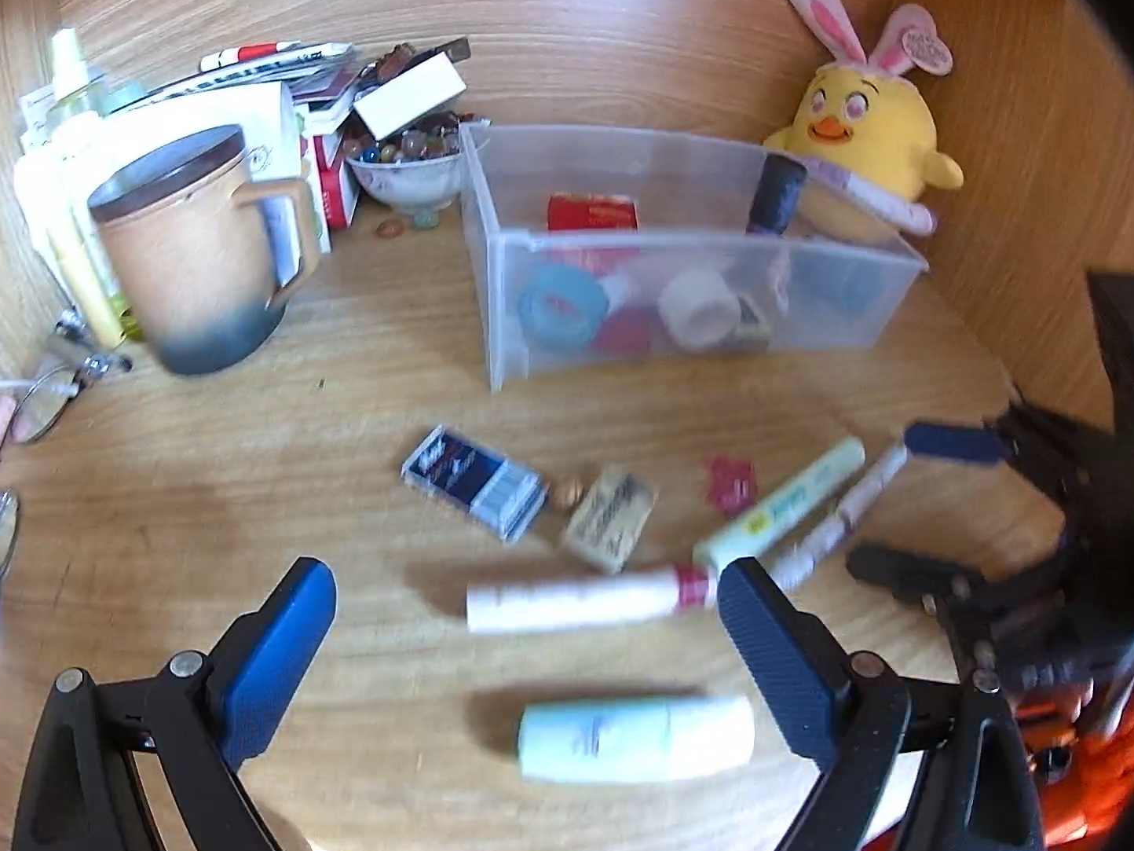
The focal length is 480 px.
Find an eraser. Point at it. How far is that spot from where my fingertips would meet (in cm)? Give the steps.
Where the fingertips would meet: at (526, 553), depth ≈ 13.1 cm
Eraser: at (609, 518), depth ≈ 16.9 cm
Ahead = object depth − fingertip depth = 16.9 − 13.1 = 3.8 cm
Right of the fingertips ≈ 3.0 cm
Down from the fingertips ≈ -0.2 cm
Straight-line distance = √(ahead² + right² + down²) = √(3.8² + 3.0² + (-0.2)²) = 4.8 cm
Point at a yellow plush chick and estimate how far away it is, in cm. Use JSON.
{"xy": [869, 123], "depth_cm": 25.7}
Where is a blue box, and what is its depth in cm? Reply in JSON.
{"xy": [473, 482], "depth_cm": 18.1}
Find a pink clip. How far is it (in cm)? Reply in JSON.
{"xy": [728, 482], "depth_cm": 19.2}
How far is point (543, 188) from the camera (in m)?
0.302
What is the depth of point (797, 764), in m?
0.117
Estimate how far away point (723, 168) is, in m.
0.303
